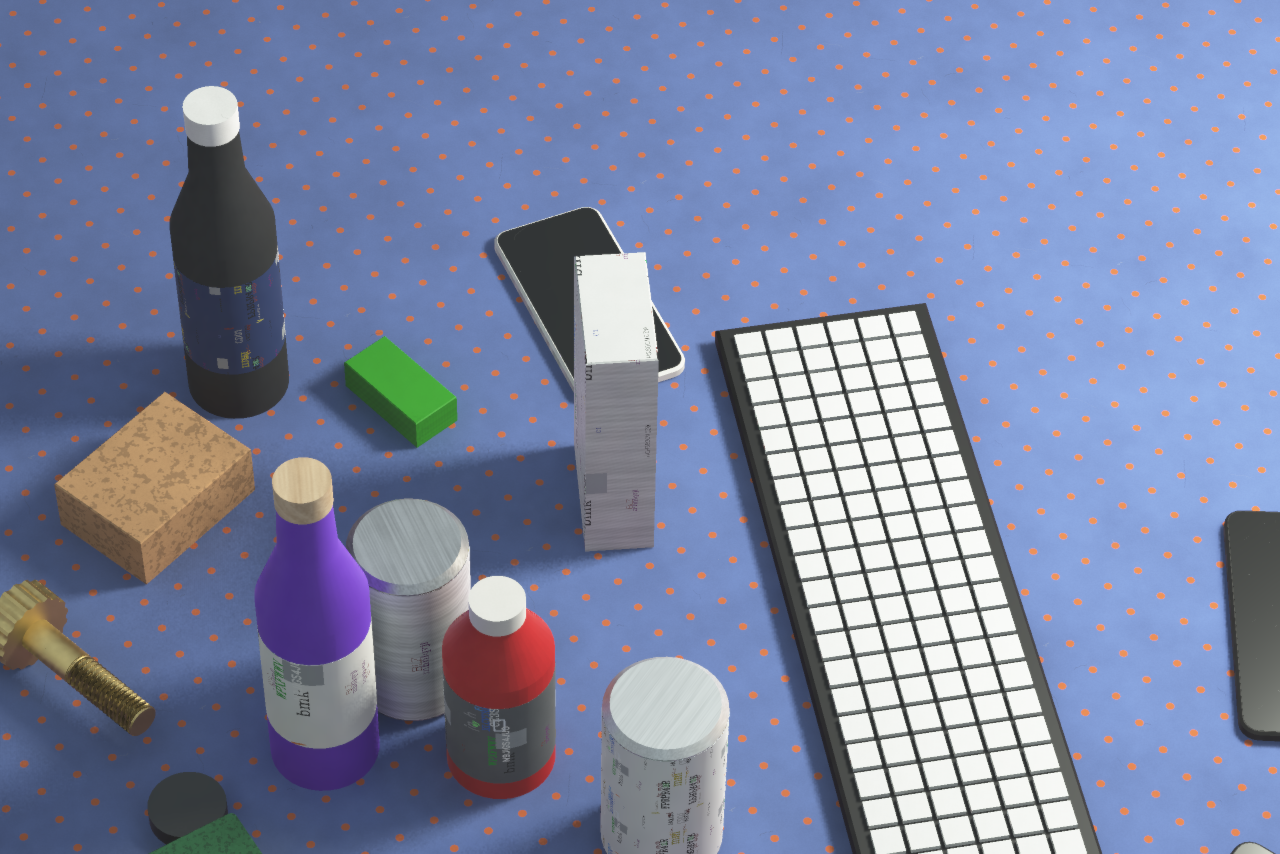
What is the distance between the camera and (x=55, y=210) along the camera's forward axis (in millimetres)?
2320

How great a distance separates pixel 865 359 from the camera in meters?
2.231

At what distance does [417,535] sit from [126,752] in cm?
21.0

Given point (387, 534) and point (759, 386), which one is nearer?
point (387, 534)

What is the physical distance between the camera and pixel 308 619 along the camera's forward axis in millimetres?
1931

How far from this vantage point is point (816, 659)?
2.087m

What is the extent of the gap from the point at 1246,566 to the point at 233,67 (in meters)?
0.731

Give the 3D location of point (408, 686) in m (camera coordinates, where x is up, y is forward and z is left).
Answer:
(-0.142, 2.044, 0.126)

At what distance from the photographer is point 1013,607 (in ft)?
6.932

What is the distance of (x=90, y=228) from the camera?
2310mm

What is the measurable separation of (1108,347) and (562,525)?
35.7 centimetres

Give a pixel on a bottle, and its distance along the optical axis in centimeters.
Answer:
(315, 639), 193.8 centimeters

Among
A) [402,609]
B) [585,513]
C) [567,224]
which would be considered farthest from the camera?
[567,224]

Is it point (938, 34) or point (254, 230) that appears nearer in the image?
point (254, 230)

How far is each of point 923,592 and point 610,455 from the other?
0.640ft

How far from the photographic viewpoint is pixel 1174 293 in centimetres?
228.8

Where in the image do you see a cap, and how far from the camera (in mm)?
(184, 805), 2022 mm

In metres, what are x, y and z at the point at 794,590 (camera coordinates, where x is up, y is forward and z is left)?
(-0.093, 2.118, -0.087)

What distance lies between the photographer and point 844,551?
2133 mm
